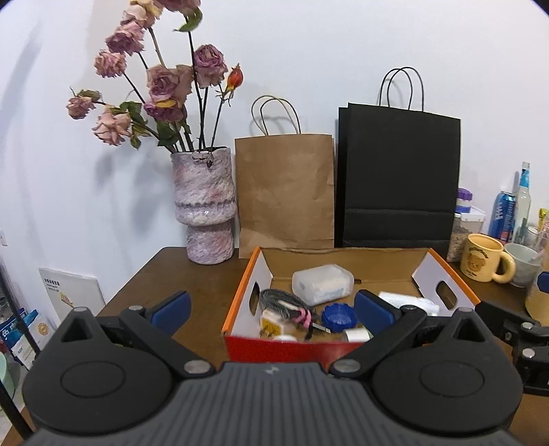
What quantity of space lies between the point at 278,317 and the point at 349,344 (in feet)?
0.390

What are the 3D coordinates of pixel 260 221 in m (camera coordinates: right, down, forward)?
(-0.027, -0.017, 0.563)

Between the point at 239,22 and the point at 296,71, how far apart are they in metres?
0.196

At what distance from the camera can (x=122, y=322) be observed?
7.9cm

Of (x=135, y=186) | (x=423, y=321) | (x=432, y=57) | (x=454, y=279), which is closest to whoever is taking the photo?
(x=423, y=321)

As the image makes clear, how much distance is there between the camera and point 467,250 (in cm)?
44.5

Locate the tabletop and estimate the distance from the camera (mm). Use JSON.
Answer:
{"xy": [171, 274], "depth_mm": 511}

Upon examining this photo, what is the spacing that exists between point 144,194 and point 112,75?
33.8 cm

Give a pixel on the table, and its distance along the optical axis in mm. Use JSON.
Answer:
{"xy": [144, 284], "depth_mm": 470}

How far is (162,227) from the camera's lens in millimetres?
661

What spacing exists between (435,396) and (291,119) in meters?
0.573

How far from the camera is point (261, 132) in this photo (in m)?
0.556

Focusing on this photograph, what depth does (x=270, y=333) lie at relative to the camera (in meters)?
0.332

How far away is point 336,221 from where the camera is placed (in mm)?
554

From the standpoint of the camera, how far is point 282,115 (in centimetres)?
53.8

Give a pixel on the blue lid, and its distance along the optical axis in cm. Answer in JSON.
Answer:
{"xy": [338, 316], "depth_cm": 34.5}

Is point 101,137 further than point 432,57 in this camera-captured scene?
No

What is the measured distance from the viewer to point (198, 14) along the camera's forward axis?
0.250m

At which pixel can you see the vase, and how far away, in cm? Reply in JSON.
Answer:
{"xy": [204, 205], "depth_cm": 49.1}

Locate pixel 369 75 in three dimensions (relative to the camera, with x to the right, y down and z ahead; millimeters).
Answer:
(222, -352, 483)

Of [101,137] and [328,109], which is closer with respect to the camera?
[101,137]
